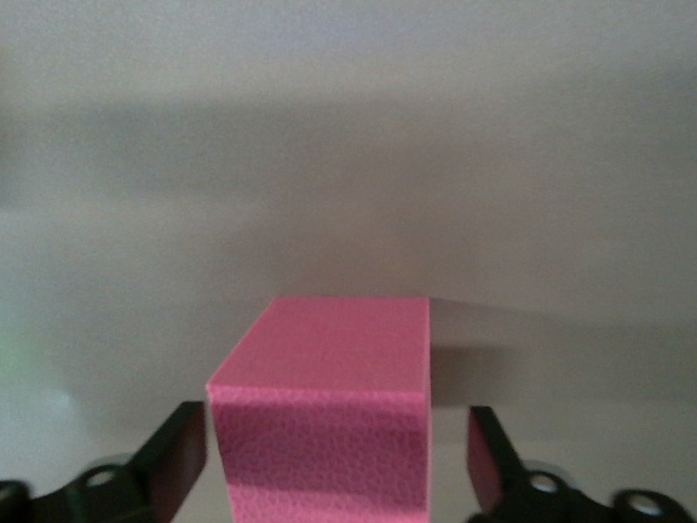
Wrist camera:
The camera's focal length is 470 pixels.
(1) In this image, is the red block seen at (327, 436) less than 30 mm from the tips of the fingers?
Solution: No
